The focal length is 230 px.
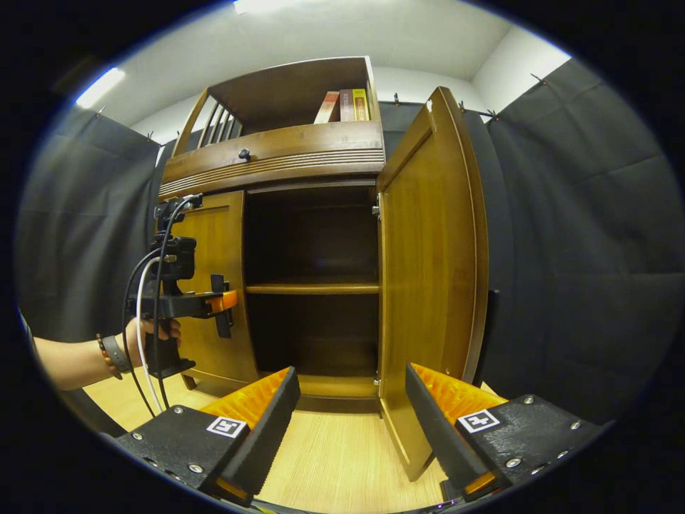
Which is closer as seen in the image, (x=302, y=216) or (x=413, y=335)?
(x=413, y=335)

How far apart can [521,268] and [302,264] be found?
946 millimetres

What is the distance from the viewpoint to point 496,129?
81.3 centimetres

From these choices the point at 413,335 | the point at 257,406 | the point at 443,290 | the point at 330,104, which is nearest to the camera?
the point at 257,406

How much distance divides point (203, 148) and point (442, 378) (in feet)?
2.18

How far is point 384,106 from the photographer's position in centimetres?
88.7

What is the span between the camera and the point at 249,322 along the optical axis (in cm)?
44.1

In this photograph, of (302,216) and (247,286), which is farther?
(302,216)

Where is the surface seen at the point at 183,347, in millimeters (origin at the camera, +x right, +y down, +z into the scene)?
(-425, 270, 454)

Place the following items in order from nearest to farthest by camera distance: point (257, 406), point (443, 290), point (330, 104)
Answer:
point (257, 406)
point (443, 290)
point (330, 104)

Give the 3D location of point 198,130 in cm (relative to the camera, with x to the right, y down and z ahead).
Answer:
(-85.0, -85.9, 94.5)

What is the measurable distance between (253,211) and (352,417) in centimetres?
62.0

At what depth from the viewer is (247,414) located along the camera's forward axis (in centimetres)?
7.5

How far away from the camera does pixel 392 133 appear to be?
882mm

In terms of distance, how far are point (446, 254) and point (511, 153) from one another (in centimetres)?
115.7

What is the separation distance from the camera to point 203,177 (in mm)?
435

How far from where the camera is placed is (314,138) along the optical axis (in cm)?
41.3

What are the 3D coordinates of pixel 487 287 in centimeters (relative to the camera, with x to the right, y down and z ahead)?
(9.0, 2.1, 11.9)

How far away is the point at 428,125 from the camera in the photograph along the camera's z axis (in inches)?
5.93

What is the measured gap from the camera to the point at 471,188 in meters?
0.12

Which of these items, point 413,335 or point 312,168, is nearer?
point 413,335

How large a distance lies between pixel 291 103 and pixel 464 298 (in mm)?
966

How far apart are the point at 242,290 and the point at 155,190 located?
116.5cm
